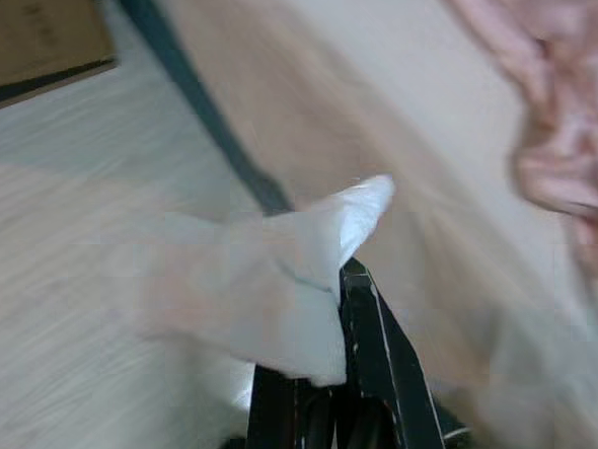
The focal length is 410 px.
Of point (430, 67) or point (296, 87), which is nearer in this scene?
point (430, 67)

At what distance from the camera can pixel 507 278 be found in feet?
1.040

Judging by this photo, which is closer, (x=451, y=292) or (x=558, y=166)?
(x=558, y=166)

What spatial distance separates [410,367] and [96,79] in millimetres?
953

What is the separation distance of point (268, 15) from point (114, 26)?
2.157 feet

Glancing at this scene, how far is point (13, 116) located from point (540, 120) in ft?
3.018

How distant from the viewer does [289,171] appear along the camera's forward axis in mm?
490

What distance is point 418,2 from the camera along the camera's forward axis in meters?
0.367

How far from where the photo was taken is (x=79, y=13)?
74.3cm

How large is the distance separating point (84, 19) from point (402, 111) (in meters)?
0.690

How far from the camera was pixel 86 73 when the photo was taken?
33.04 inches

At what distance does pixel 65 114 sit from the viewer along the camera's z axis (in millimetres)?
831

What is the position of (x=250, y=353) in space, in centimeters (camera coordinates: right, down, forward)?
(-0.8, 2.1, 6.9)

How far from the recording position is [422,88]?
335 millimetres

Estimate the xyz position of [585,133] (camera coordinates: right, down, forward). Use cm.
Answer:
(19.7, -6.3, 28.3)

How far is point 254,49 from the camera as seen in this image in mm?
426

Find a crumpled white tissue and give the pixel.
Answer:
(265, 289)

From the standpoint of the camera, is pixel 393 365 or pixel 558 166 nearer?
pixel 393 365
